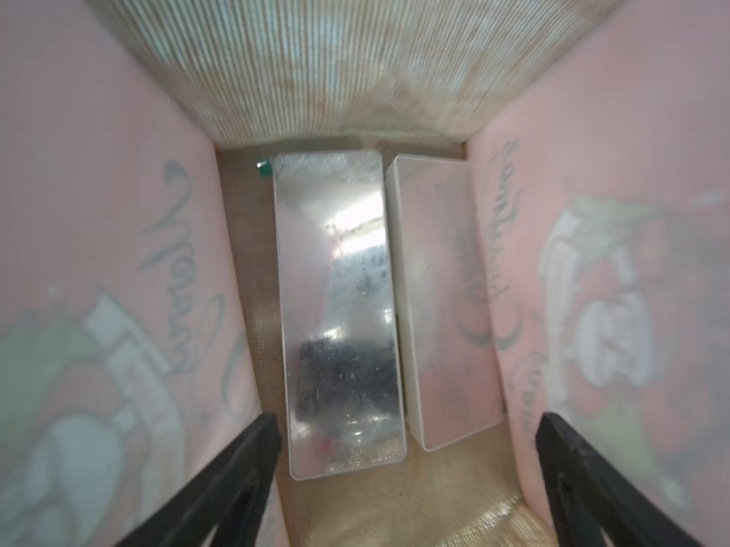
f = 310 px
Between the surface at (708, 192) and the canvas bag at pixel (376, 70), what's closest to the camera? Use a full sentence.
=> Measured from the camera, the closer of the surface at (708, 192) and the canvas bag at pixel (376, 70) is the surface at (708, 192).
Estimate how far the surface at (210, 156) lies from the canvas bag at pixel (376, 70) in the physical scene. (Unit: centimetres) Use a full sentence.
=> The segment joining the canvas bag at pixel (376, 70) and the surface at (210, 156) has a length of 9.4 centimetres.
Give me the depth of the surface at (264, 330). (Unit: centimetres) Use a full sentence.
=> From the viewpoint of this photo, the surface at (264, 330) is 18.0 centimetres away.
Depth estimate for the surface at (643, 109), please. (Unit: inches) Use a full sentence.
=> The surface at (643, 109) lies at roughly 3.9 inches from the camera.
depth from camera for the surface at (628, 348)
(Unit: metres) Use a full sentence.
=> From the viewpoint of this photo, the surface at (628, 348) is 0.117 metres away.
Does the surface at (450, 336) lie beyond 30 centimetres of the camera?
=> no
